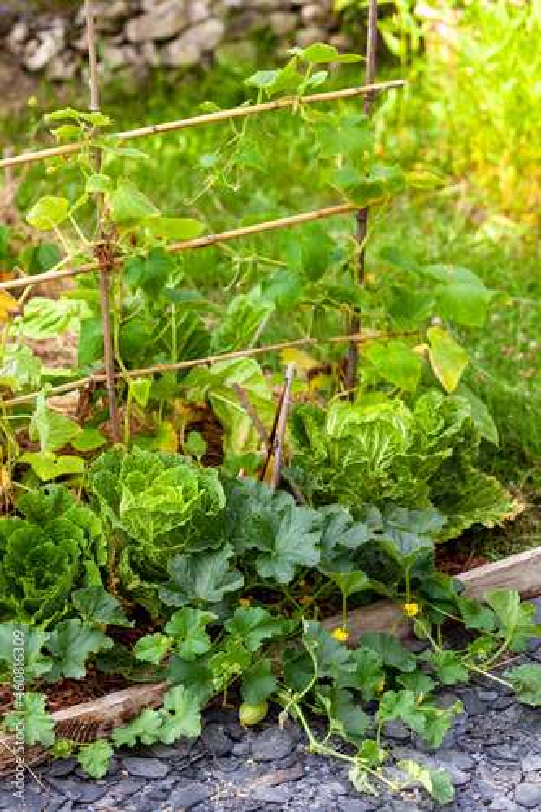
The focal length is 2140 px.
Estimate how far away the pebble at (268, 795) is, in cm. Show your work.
Edge pixels: (252, 794), (289, 796)
Actual span ≈ 5.9 cm
Span in the image = √((289 - 252)² + (796 - 794)²) = 37 px
Depth = focal length × actual span / span in the image = 2140 × 5.9 / 37 = 341.2 cm
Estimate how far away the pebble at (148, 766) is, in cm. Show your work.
Edge pixels: (123, 766), (169, 769)
Actual span ≈ 7.4 cm
Span in the image = √((169 - 123)² + (769 - 766)²) = 46 px
Depth = focal length × actual span / span in the image = 2140 × 7.4 / 46 = 344.3 cm
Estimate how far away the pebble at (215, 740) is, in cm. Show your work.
Edge pixels: (206, 726), (226, 755)
Actual span ≈ 5.7 cm
Span in the image = √((226 - 206)² + (755 - 726)²) = 35 px
Depth = focal length × actual span / span in the image = 2140 × 5.7 / 35 = 348.5 cm
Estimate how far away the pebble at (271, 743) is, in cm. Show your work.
Edge pixels: (251, 743), (296, 743)
Actual span ≈ 7.1 cm
Span in the image = 296 - 251 = 45 px
Depth = focal length × actual span / span in the image = 2140 × 7.1 / 45 = 337.6 cm
